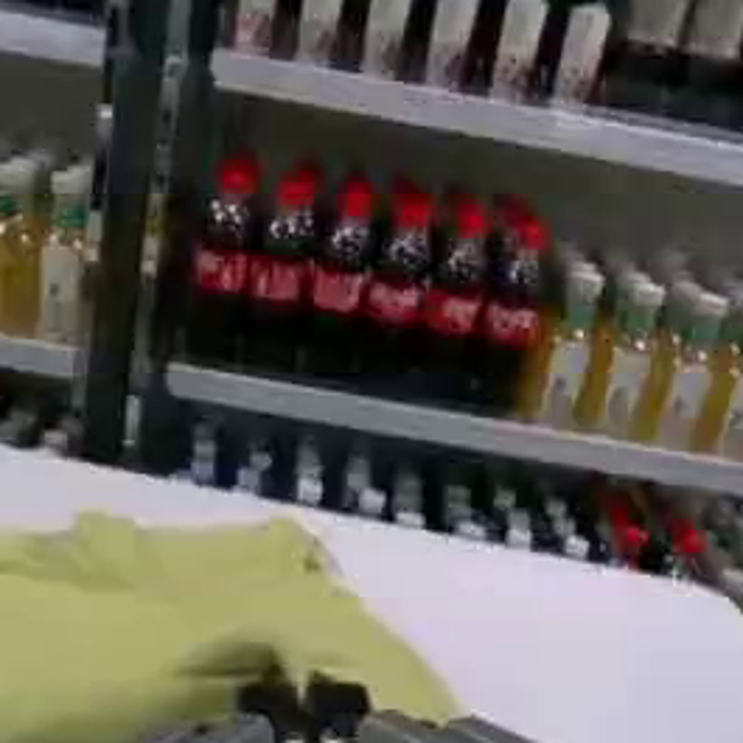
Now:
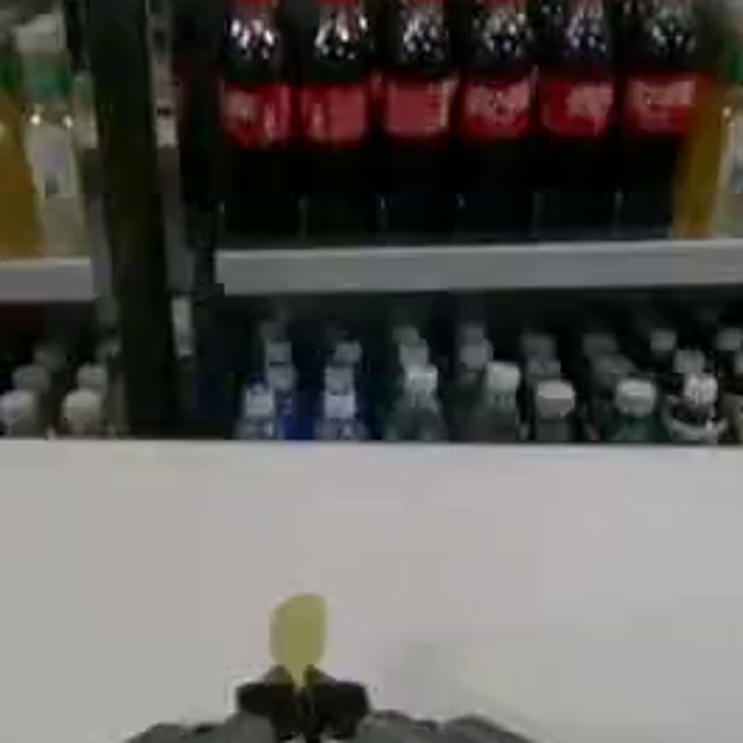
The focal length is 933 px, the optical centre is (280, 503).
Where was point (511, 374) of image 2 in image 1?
[379, 500]
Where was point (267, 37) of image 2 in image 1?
[236, 218]
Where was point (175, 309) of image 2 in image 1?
[129, 402]
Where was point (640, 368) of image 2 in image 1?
[481, 515]
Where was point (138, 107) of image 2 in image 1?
[132, 246]
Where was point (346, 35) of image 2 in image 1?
[293, 228]
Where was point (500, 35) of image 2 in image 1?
[402, 252]
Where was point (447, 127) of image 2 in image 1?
[355, 307]
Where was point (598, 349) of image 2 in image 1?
[454, 495]
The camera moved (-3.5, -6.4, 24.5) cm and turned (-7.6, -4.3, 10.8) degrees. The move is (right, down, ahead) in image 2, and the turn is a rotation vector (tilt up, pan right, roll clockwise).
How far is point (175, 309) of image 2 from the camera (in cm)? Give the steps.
Same point in image 1: (129, 402)
Lens distortion: small
With the camera's turn undone = (129, 402) rotated by (7.6, 4.3, -10.8) degrees = (169, 301)
Parallax in y = 301 - 309 = -8 px, too small to triangulate
Depth by eye ≈ 82.2 cm
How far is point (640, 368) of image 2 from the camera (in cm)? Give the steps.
Same point in image 1: (481, 515)
Lens distortion: small
With the camera's turn undone = (481, 515) rotated by (7.6, 4.3, -10.8) degrees = (544, 345)
Parallax in x = 544 - 640 = -96 px
Pixels from centre = 544 - 280 = 264 px
Depth = (focal length × move right - pixels from centre × move ahead) / parallax = (933 × (-3.5) - 264 × 24.5) / (-96) = (-3265.5 - 6468) / (-96) = -9733.5 / (-96) = 101.4 cm
